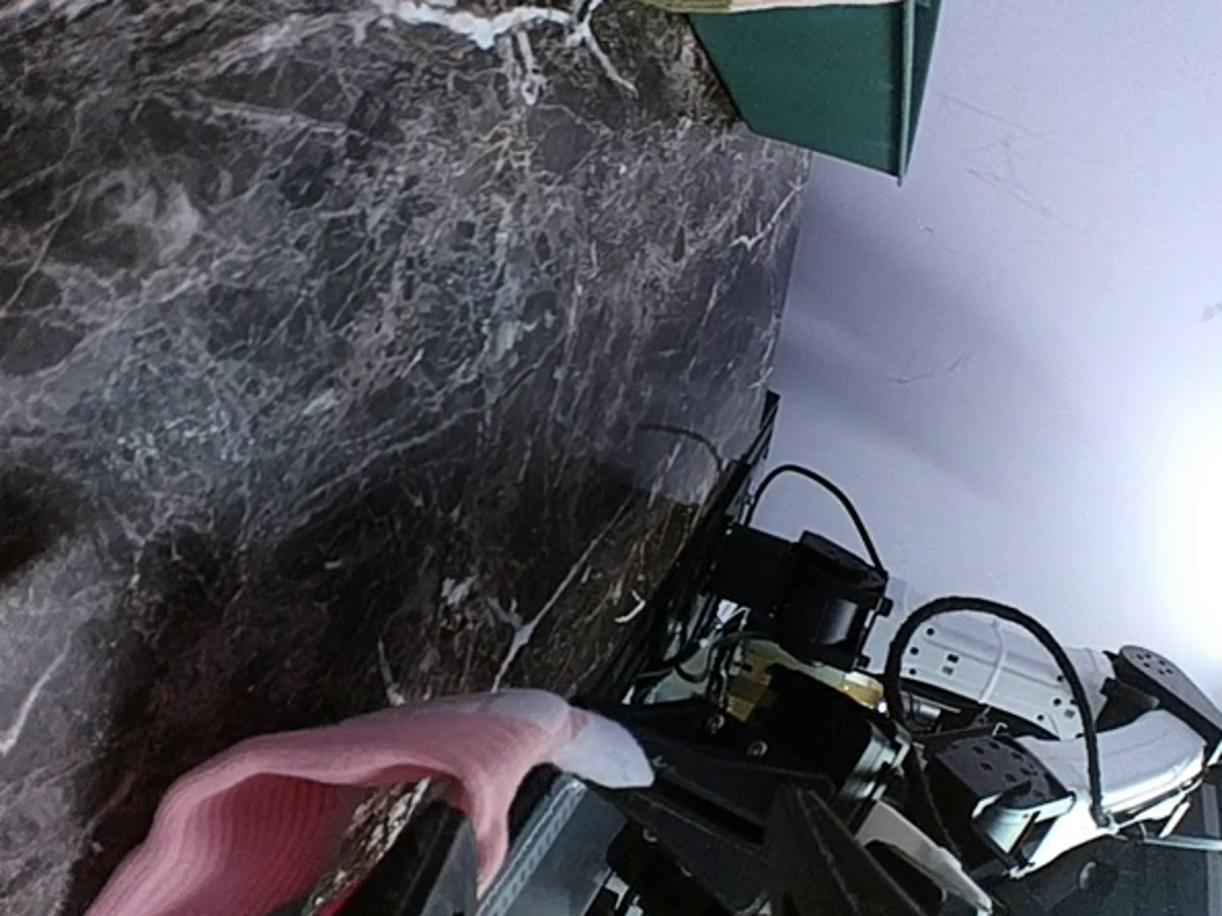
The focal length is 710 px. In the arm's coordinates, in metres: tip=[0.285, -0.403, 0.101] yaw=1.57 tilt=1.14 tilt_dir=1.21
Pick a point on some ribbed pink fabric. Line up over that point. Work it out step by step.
Ribbed pink fabric: at (247, 828)
Where the gripper would land: (207, 597)
Offset right in the image ≈ -0.030 m (as if seen from straight overhead; perspective puts the point's pixel right of the landing spot)
Offset up in the image ≈ -0.033 m
Image right, in the arm's axes = (cos(yaw), sin(yaw)) = (cos(1.57), sin(1.57)) = (0.001, 1.000)
Image up, in the arm's axes = (-sin(yaw), cos(yaw)) = (-1.000, 0.001)
Move = offset right · image right + offset up · image up = -0.030 · (0.001, 1.000) + (-0.033) · (-1.000, 0.001) = (0.033, -0.030) m
Target = tip + move = (0.285, -0.403) + (0.033, -0.030) = (0.318, -0.433) m
Length of the move = √(0.033² + (-0.030)²) = 0.045 m
Lined up to begin with (within 0.02 m)? 0.045 ≥ 0.02, so no
